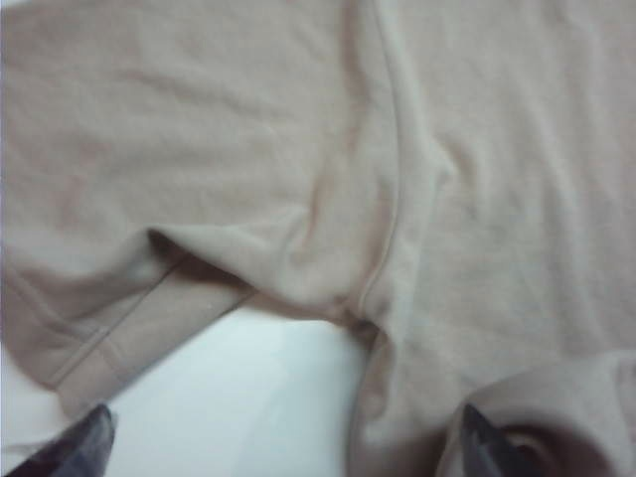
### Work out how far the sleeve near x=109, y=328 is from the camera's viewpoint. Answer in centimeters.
About 16.7 centimeters.

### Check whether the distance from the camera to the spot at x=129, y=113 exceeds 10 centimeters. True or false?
True.

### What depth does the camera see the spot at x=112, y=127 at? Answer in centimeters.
About 19.2 centimeters.

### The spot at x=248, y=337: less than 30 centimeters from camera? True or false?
True.

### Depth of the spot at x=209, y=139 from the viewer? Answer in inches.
About 7.8 inches.

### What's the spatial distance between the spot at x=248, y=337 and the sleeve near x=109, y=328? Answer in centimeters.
About 5.1 centimeters.

